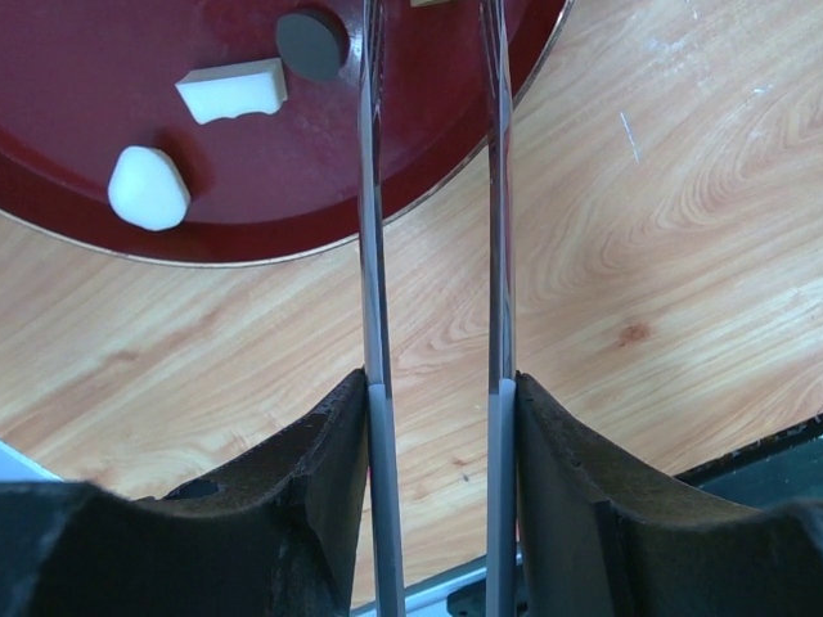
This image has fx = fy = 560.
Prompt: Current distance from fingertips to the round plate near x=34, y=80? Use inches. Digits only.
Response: 8.4

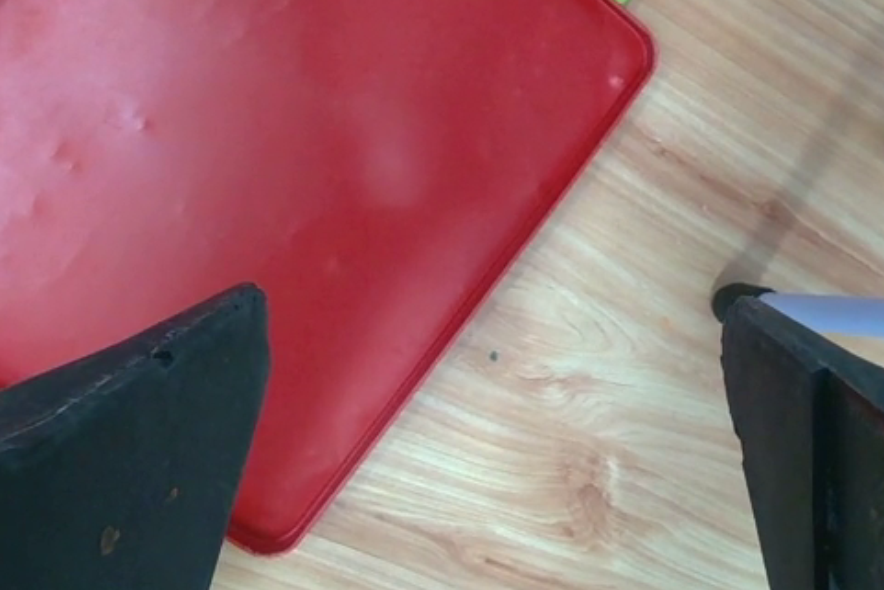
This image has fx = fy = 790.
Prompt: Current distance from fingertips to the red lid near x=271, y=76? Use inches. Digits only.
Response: 6.7

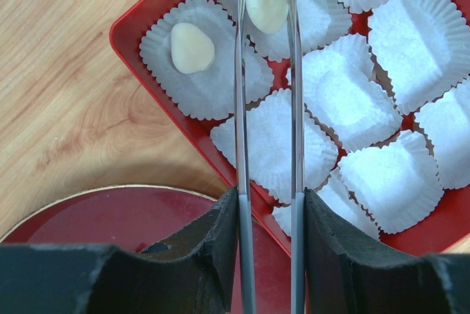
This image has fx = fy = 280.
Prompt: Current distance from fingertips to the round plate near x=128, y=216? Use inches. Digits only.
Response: 6.2

